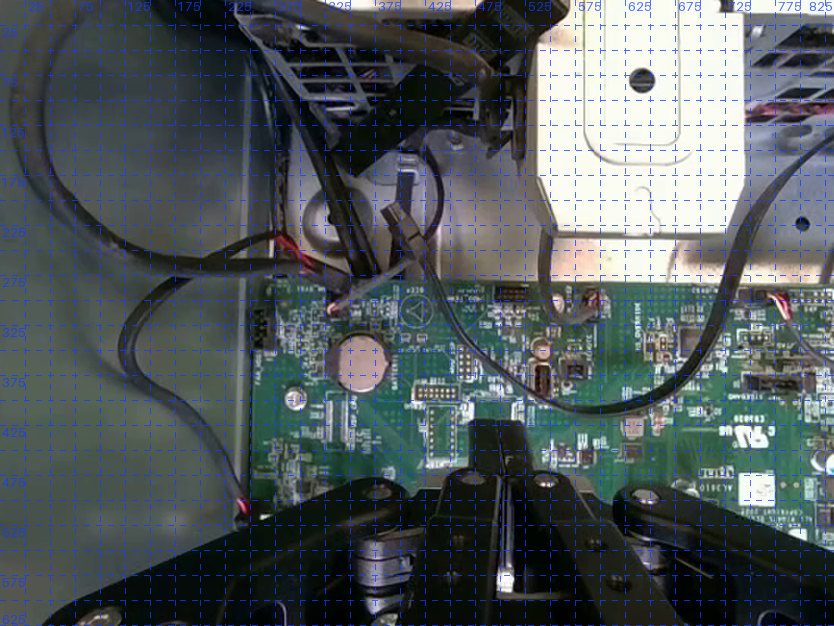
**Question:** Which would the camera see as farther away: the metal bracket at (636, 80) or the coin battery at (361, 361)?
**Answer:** That would be the coin battery.

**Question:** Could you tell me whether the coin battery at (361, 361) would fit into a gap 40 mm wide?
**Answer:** Yep

